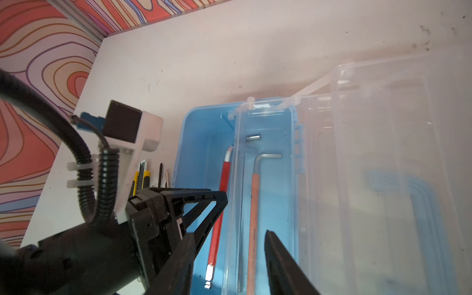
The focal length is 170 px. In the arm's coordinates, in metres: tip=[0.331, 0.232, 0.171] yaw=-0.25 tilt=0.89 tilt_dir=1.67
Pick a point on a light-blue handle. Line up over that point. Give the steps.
Light-blue handle: at (418, 194)
Spot straight below the gripper: (268, 223)
Error right in the image ≈ 0.166 m
Error up in the image ≈ 0.031 m
Image right, in the arm's axes = (cos(yaw), sin(yaw)) = (cos(-0.25), sin(-0.25)) = (0.969, -0.247)
Image up, in the arm's axes = (-sin(yaw), cos(yaw)) = (0.247, 0.969)
Move = error right × image right + error up × image up = 0.166 × (0.969, -0.247) + 0.031 × (0.247, 0.969) = (0.169, -0.011) m
Target = tip + move = (0.331, 0.232) + (0.169, -0.011) = (0.500, 0.221) m
Length of the move = √(0.169² + (-0.011)²) = 0.169 m
Lined up before moving (within 0.02 m)? 0.169 ≥ 0.02, so no
